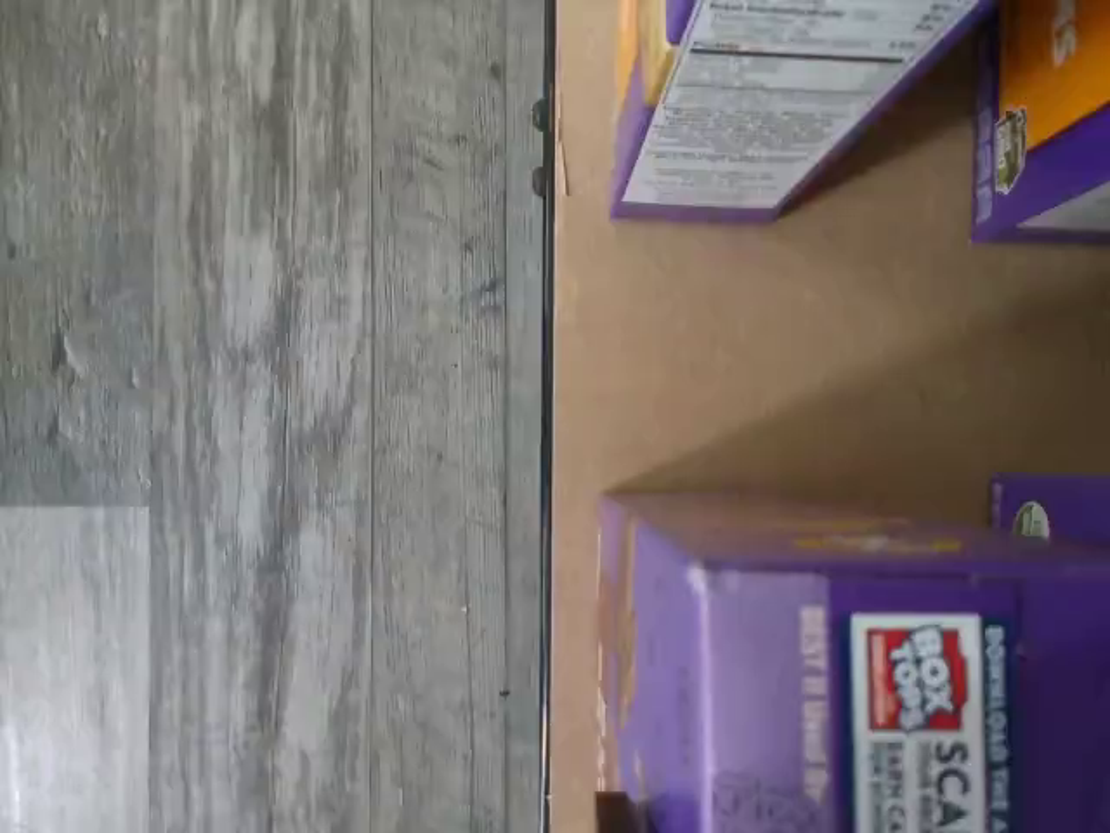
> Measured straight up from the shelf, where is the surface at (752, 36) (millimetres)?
It's 135 millimetres up.
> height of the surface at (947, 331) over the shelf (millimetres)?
Its height is 0 millimetres.
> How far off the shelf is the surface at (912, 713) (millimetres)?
Its height is 196 millimetres.
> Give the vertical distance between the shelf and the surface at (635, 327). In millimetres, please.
Its height is 0 millimetres.
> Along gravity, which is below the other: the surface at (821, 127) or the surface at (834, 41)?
It's the surface at (821, 127).
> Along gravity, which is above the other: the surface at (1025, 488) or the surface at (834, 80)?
The surface at (834, 80) is higher.
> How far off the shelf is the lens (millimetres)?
It's 304 millimetres up.
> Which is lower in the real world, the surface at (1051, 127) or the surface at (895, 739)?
The surface at (1051, 127) is lower.
